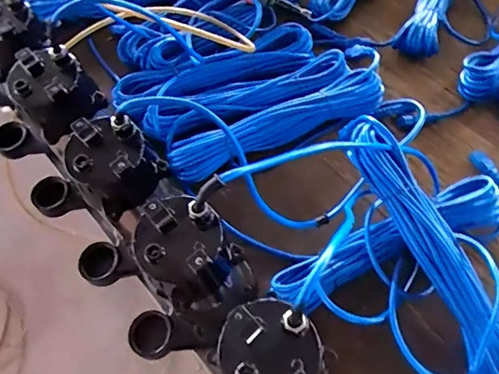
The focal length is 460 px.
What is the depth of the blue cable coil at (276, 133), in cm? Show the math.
Endpoints: (173, 170), (382, 83)
Actual size ≈ 35.3 cm
Size in pixels = √((382 − 173)² + (170 − 83)²) = 226 px
Depth = focal length × actual size ÷ size in pixels = 460 × 35.3 ÷ 226 = 71.8 cm
